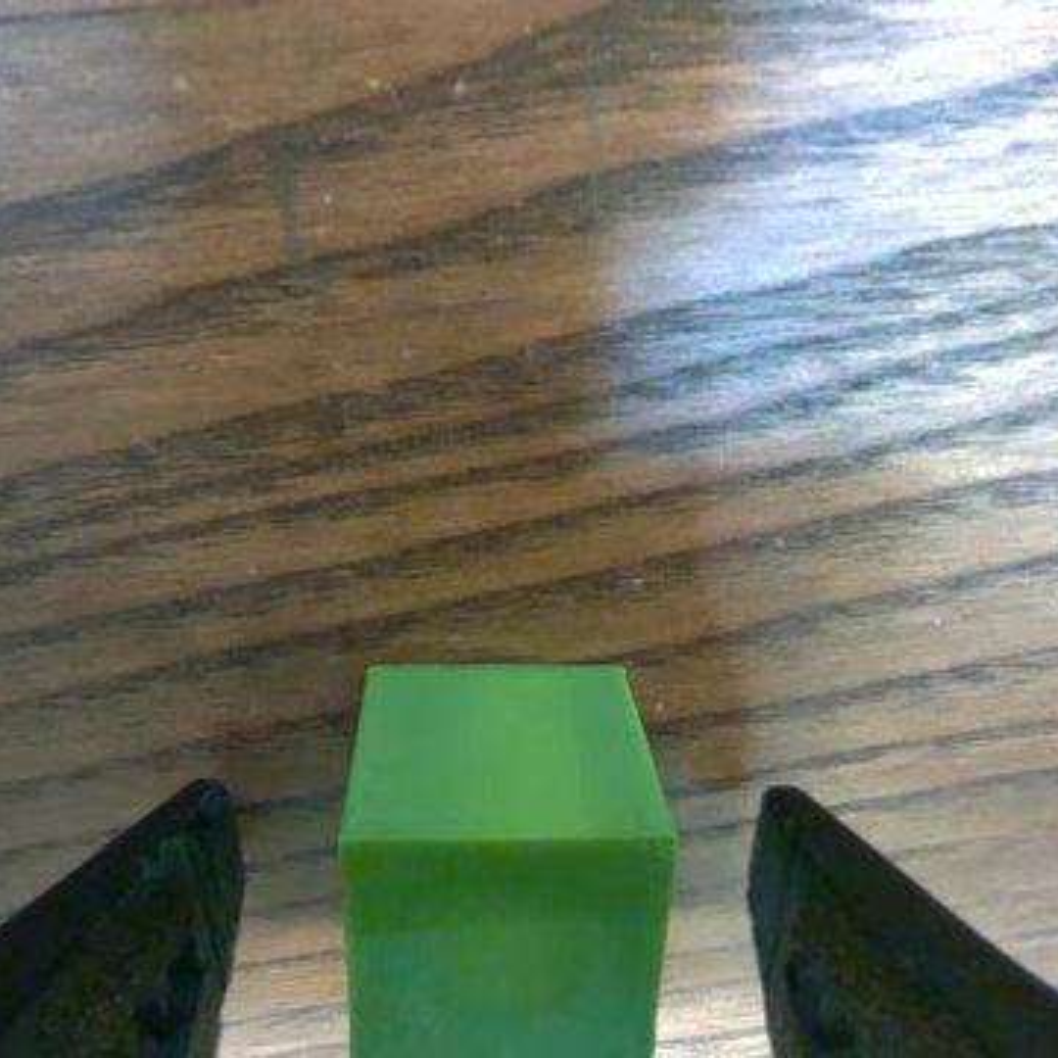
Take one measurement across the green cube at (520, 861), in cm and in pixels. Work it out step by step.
Physical span ≈ 2.6 cm
Edge pixels: (342, 861), (674, 861)
Span in the image = 674 - 342 = 332 px
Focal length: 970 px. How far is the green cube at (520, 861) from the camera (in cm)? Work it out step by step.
Distance = focal length · physical span / span in the image = 970 · 2.6 / 332 = 7.6 cm
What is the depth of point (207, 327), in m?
0.083
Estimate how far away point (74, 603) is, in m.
0.092
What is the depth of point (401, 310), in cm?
8.4
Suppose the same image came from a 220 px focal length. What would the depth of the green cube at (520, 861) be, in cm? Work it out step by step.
Distance = focal length · physical span / span in the image = 220 · 2.6 / 332 = 1.7 cm
